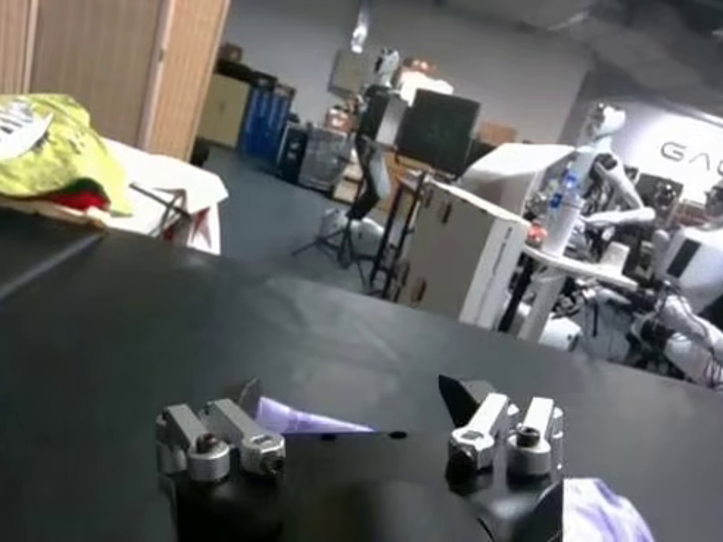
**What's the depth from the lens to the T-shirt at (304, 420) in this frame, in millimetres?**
274 mm

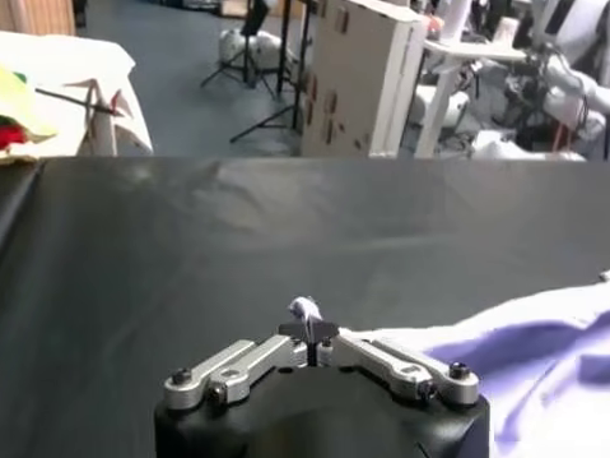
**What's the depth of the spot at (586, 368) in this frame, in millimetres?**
294 mm

